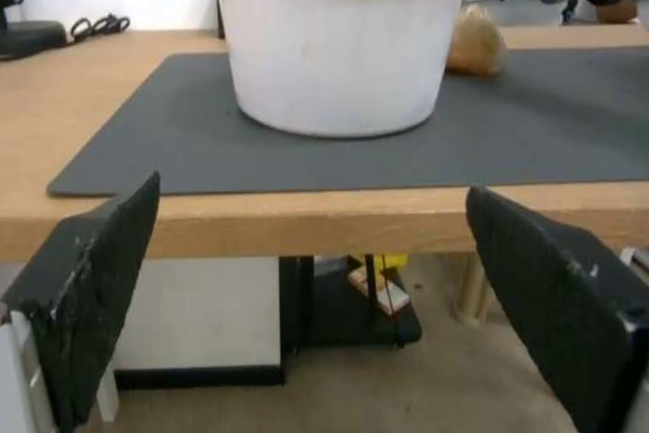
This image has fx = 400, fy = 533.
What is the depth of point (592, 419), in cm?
8.1
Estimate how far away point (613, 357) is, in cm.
7.6
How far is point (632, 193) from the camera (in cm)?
27.9
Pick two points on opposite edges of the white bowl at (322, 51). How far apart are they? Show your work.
Real size ≈ 18.7 cm
Edge pixels: (229, 51), (447, 51)
Apparent size = 447 − 229 = 218 px
